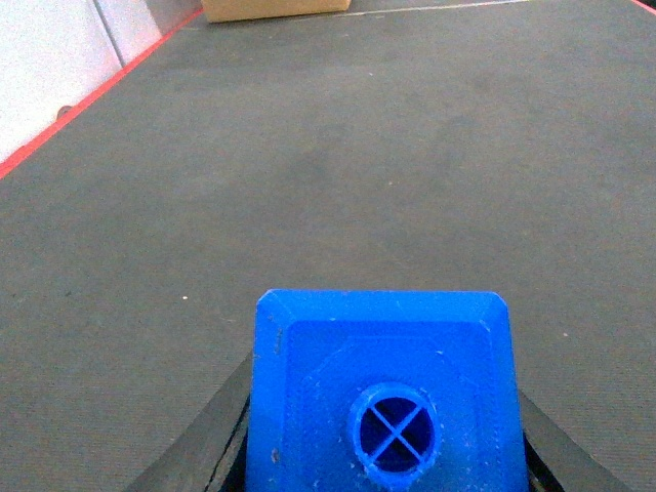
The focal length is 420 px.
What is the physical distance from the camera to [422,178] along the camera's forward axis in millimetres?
560

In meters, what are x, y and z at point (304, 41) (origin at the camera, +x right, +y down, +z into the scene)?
(-0.086, -0.569, 1.088)

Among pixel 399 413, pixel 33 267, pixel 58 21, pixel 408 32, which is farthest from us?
pixel 408 32

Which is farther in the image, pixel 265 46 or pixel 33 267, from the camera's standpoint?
pixel 265 46

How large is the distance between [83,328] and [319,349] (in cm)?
44.4

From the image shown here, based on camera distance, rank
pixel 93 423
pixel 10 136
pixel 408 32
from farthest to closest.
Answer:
1. pixel 408 32
2. pixel 10 136
3. pixel 93 423

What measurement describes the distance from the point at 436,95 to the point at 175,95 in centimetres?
55.1

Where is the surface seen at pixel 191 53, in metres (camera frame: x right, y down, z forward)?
(-0.398, -0.553, 1.121)

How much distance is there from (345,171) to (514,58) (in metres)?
0.52

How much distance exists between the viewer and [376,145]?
2.104 ft

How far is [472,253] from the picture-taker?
444 millimetres

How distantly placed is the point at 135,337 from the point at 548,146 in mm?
584

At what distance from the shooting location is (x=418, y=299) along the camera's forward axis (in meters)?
0.07

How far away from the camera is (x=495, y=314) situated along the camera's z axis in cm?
7.1

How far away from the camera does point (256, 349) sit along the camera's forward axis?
72mm

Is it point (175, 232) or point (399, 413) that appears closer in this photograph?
point (399, 413)

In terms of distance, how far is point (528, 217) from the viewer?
0.48m

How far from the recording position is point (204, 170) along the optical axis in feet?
2.10

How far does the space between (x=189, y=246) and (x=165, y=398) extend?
0.20m

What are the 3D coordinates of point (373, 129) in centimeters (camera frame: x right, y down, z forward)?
(5.9, -20.9, 68.1)

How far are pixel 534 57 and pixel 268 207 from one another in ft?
2.20

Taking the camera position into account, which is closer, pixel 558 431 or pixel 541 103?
pixel 558 431

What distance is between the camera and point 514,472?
6.5cm
